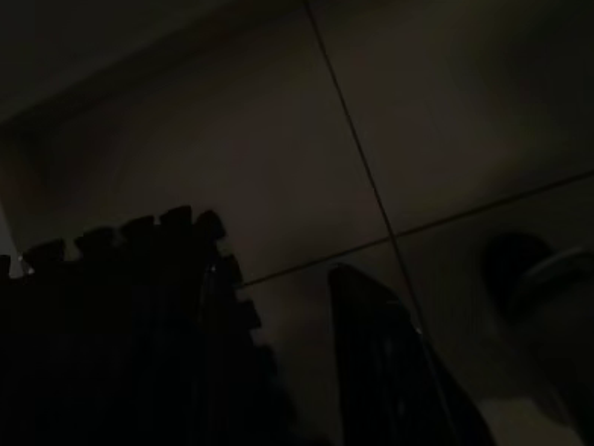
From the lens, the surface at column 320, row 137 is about 0.69 m away.
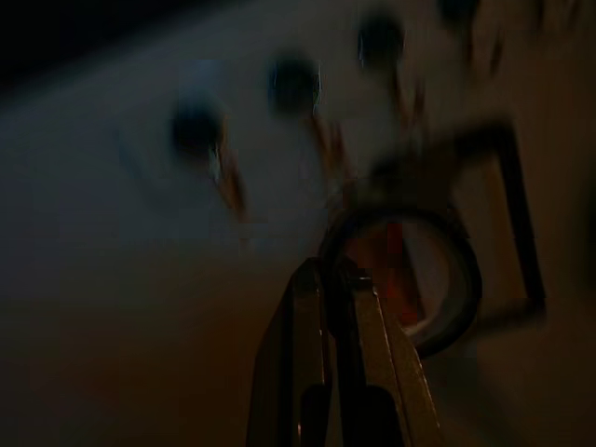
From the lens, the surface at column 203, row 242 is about 0.16 m away.
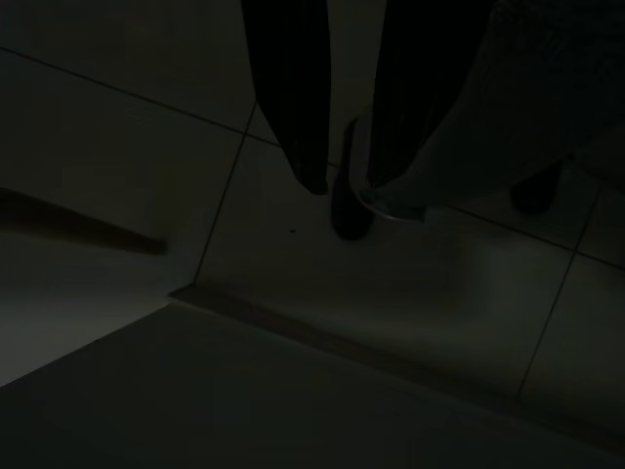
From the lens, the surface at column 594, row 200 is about 0.63 m away.
